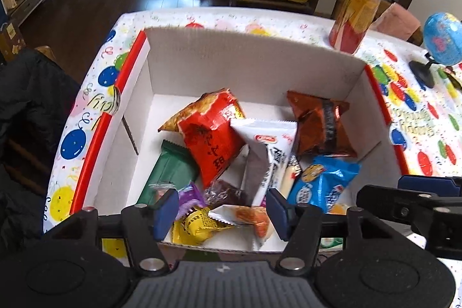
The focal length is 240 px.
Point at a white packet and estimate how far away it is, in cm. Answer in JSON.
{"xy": [270, 139], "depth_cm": 21.5}
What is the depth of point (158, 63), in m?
0.279
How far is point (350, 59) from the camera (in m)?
0.253
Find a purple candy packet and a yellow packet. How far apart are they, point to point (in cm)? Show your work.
Purple candy packet: pixel (190, 197), depth ≈ 20.8 cm
Yellow packet: pixel (192, 230), depth ≈ 19.6 cm
Gap across the image ≈ 2.7 cm
Depth gap = 20.8 - 19.6 = 1.2 cm
Distance = √(gap across the image² + depth gap²) = √(2.7² + 1.2²) = 3.0 cm
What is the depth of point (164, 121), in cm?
30.1
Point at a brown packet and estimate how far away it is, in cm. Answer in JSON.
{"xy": [321, 133], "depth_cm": 25.6}
